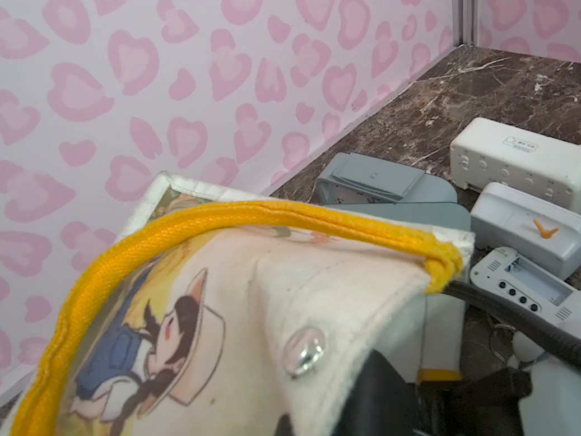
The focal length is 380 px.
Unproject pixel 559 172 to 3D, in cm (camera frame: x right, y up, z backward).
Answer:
(25.7, 4.0, -34.9)

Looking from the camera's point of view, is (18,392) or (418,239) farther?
(18,392)

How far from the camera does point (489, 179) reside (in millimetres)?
417

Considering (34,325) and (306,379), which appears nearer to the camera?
(306,379)

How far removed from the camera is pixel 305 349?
0.275 ft

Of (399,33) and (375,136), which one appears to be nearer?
(375,136)

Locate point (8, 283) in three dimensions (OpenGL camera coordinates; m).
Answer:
(-0.340, -0.075, -0.464)

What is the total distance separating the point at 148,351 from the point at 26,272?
1.403 feet

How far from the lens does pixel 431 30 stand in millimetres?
689

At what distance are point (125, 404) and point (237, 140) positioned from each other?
18.11 inches

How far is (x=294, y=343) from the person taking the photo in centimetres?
8.7

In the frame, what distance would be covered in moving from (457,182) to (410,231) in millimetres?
400

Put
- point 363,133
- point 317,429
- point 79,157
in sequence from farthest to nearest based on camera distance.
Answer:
point 363,133 > point 79,157 > point 317,429

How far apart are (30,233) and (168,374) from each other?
426 mm

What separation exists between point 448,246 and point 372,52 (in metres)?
0.607

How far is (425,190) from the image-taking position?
353 millimetres

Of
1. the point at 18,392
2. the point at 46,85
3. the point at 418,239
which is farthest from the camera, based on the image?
the point at 18,392

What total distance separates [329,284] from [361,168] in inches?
12.24

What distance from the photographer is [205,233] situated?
0.167 meters

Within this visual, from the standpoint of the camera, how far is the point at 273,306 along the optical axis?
10.1 centimetres

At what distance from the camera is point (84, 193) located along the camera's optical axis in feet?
1.548

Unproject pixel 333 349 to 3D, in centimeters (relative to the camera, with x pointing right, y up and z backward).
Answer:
(0.9, -2.7, -8.1)

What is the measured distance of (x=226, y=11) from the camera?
1.572ft
